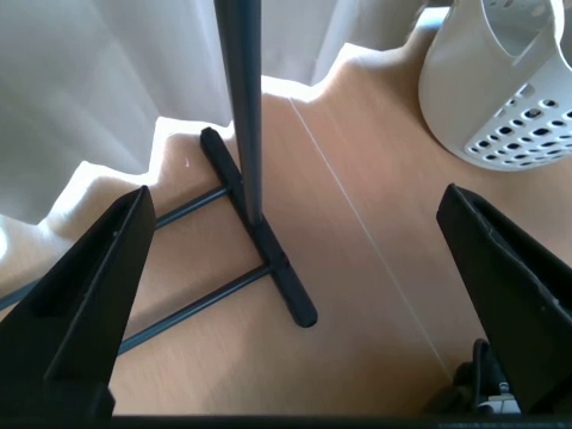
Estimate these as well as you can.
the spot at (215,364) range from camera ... 671 mm
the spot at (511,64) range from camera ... 509 mm
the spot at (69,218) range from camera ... 720 mm
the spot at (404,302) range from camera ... 716 mm
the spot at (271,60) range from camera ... 713 mm
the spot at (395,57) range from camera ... 836 mm
